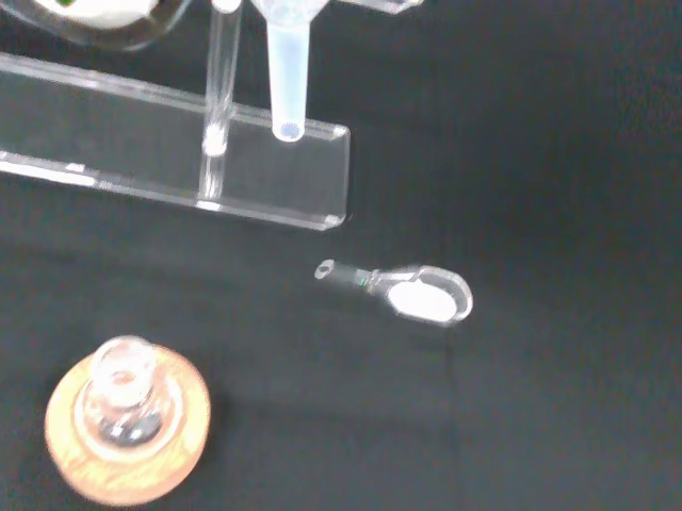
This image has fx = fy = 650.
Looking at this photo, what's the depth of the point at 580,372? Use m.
approximately 0.451 m
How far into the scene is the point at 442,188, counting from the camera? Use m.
approximately 0.514 m
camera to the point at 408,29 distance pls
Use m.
approximately 0.615 m
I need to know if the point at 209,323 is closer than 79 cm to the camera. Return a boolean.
true
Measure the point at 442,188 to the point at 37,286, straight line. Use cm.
approximately 29.6 cm
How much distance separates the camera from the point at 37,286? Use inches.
approximately 15.3 in
